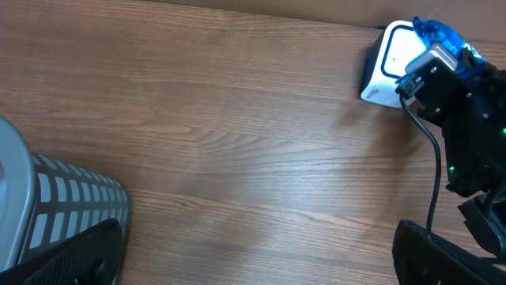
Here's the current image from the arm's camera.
Q: how far forward along the approach axis is the basket near (x=67, y=209) relative to the finger tips
[A] 0.179 m
[B] 0.125 m
A: [B] 0.125 m
Q: I need to line up with the basket near (x=67, y=209). How far sideways?
[A] 0.184 m to the right
[B] 0.184 m to the left
A: [B] 0.184 m to the left
